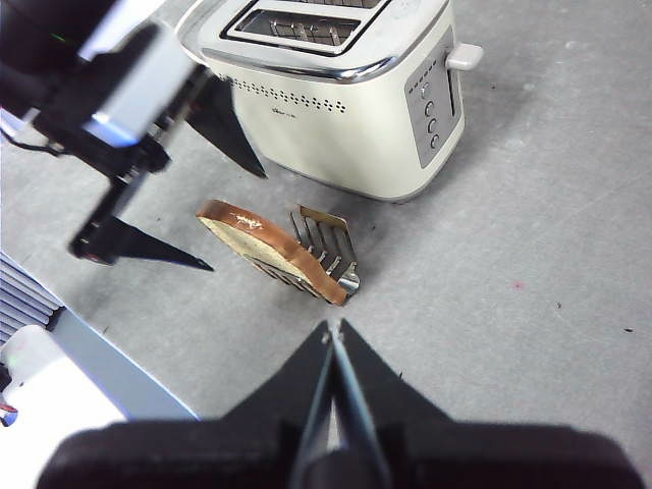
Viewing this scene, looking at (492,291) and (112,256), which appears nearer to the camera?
(112,256)

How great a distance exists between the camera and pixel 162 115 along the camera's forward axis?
0.285 metres

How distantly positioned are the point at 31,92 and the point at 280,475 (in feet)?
0.953

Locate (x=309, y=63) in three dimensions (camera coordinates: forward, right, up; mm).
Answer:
(386, -21, 151)

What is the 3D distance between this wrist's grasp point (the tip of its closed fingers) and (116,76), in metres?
0.220

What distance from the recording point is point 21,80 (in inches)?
10.30

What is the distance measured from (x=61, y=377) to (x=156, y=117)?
37.5 centimetres

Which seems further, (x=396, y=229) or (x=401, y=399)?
(x=396, y=229)

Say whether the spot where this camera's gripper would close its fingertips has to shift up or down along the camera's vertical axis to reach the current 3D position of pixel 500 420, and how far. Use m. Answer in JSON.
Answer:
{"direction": "down", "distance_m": 0.108}

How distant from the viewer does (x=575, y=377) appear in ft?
1.173

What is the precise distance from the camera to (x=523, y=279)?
41.4 centimetres

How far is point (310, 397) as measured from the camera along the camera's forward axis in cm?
8.6

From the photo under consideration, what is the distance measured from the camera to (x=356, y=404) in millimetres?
89

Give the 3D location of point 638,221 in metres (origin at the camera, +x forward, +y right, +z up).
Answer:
(0.410, 0.270, 0.019)

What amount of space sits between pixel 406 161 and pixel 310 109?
0.104 m

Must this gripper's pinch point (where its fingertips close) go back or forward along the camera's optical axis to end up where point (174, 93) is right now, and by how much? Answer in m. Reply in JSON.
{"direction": "forward", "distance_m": 0.163}

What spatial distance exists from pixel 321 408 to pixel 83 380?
498 millimetres

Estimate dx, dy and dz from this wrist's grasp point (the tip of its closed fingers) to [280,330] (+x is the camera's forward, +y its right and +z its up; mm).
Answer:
(340, -55, -59)

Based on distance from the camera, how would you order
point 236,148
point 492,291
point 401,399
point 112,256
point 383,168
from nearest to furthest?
point 401,399, point 112,256, point 236,148, point 492,291, point 383,168

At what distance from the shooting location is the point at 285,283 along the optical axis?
491 millimetres

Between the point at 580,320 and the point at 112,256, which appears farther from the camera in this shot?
the point at 580,320

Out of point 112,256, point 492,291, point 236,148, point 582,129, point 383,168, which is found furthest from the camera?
point 582,129

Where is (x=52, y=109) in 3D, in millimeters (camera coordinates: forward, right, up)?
(264, -161, 77)

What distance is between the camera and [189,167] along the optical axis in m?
0.658

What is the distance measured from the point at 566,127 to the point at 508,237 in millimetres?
151

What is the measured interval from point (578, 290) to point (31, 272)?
0.668m

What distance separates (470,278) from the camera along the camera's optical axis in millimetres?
431
